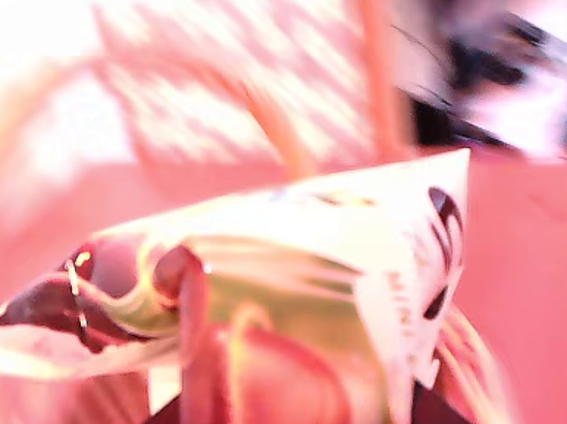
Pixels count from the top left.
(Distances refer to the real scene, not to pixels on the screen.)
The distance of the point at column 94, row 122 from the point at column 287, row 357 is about seven hundred seventy millimetres.
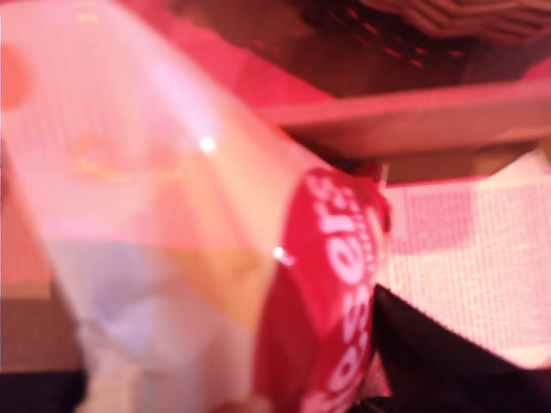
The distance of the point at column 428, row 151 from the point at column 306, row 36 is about seventy-two millimetres.
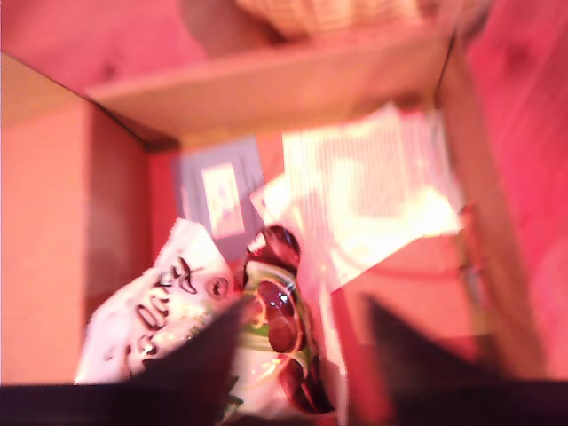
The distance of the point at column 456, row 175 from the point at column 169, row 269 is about one hundred sixty-one millimetres.
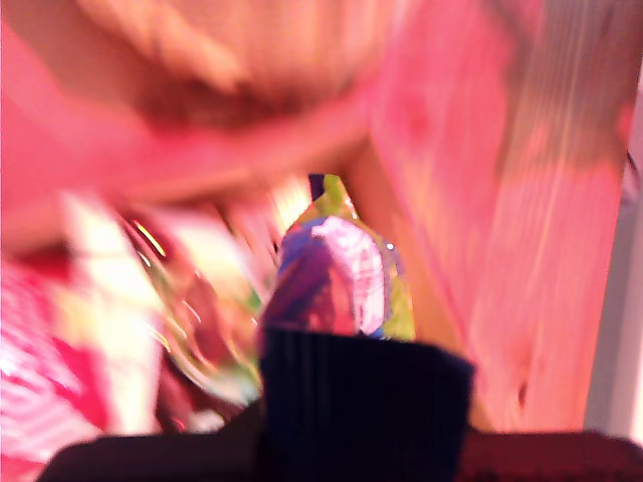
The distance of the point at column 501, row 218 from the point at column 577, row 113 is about ninety-six millimetres.
